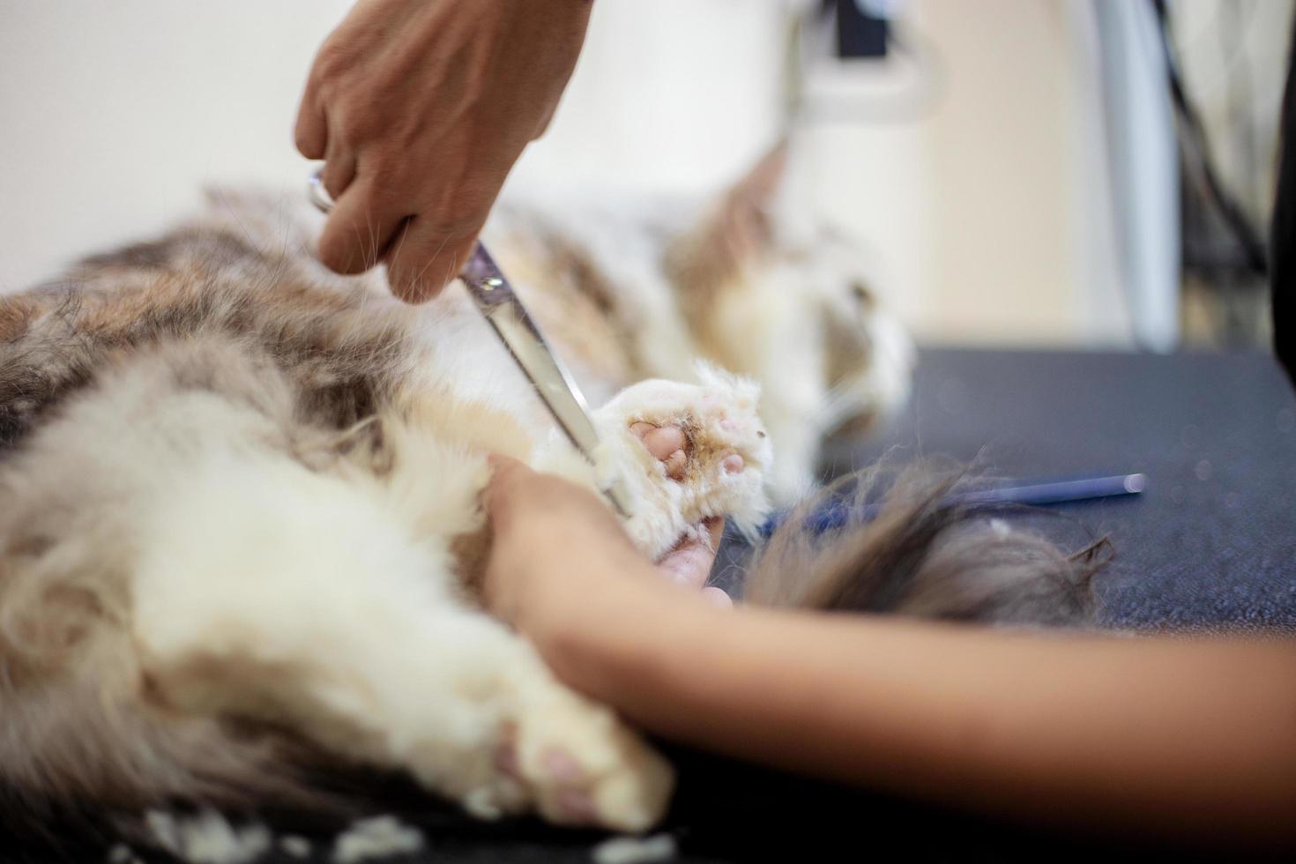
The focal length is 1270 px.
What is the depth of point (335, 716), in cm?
33.2
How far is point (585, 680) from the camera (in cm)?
32.5
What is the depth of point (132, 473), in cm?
37.0
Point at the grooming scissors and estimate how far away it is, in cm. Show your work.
Pixel: (520, 347)
Opposite edges: (320, 168), (629, 513)
Apparent size = √((629 - 320)² + (513 - 168)²) = 463 px
True size ≈ 16.0 cm
Depth = focal length × true size / apparent size = 1270 × 16.0 / 463 = 43.9 cm
